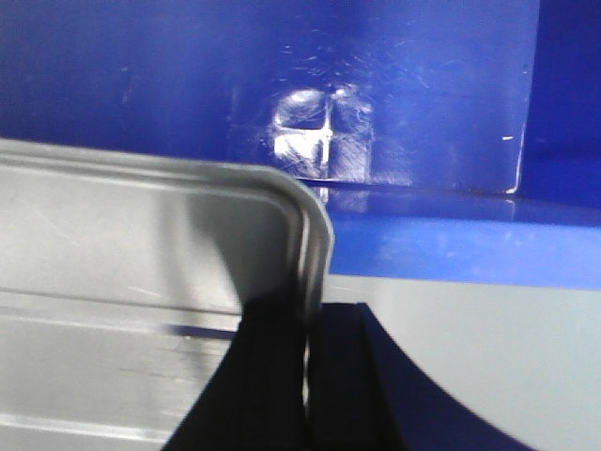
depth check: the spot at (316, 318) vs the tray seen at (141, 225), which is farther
tray seen at (141, 225)
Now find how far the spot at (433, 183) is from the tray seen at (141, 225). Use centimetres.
20.1
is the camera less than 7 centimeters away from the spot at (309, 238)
No.
